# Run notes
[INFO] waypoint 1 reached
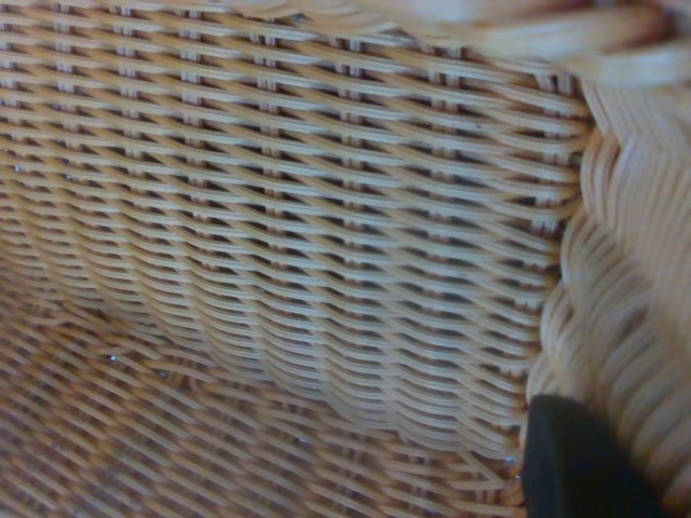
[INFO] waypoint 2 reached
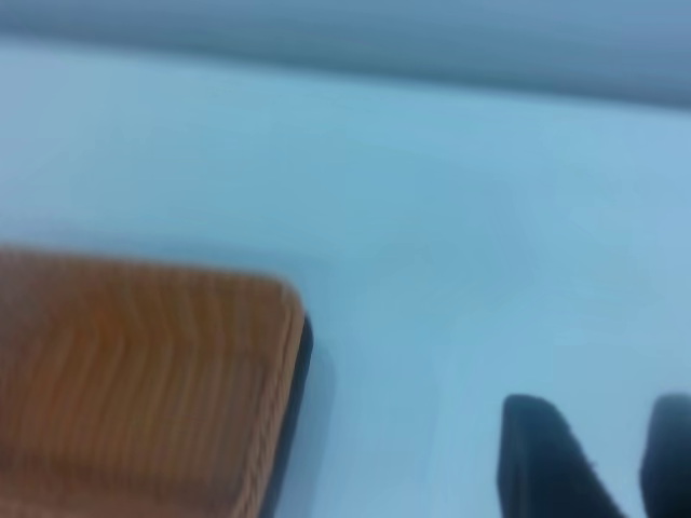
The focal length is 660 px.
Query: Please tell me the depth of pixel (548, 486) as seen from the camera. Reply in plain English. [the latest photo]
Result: The range from the camera to pixel (548, 486) is 9.1 centimetres.
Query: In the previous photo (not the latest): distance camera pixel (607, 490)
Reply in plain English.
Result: The camera is separated from pixel (607, 490) by 9.0 centimetres.
